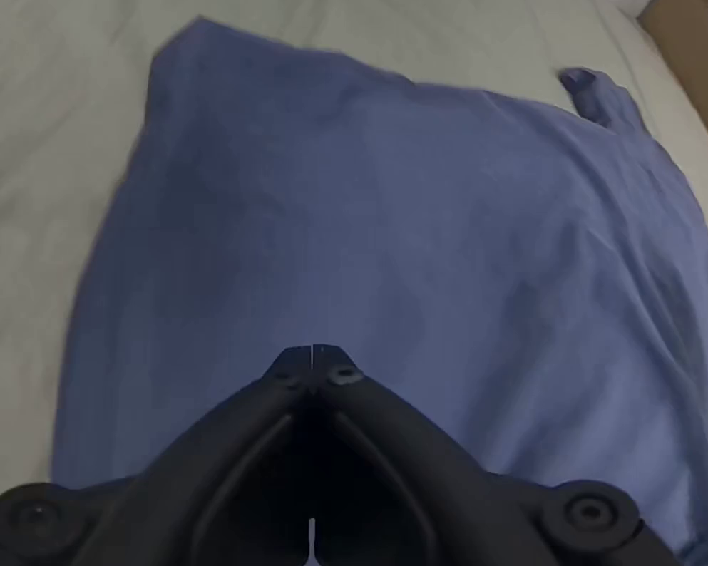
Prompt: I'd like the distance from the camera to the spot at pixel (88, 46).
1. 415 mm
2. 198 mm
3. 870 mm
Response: 2

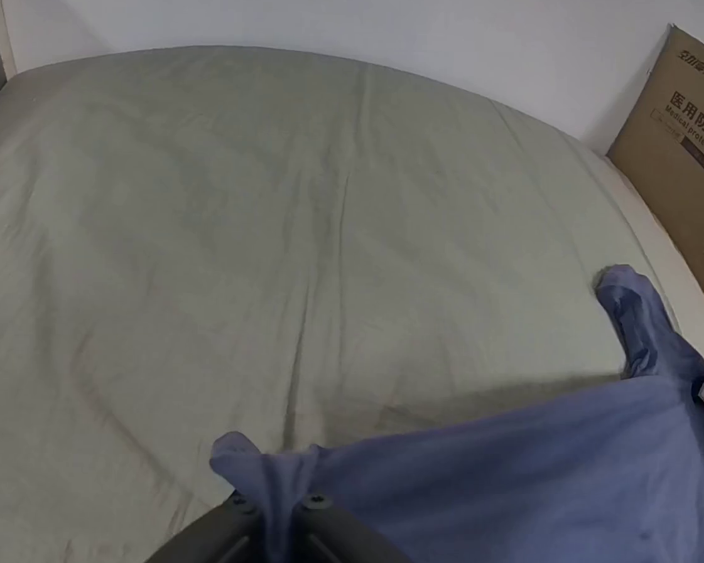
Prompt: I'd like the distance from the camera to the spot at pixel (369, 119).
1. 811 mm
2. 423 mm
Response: 2

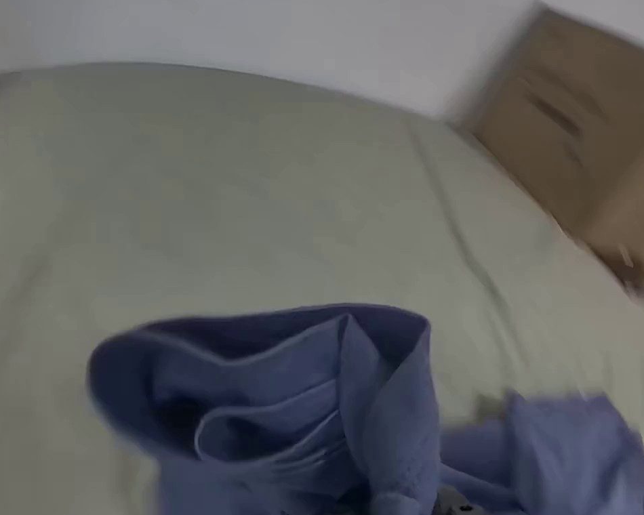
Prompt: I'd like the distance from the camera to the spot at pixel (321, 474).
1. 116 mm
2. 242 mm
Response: 1

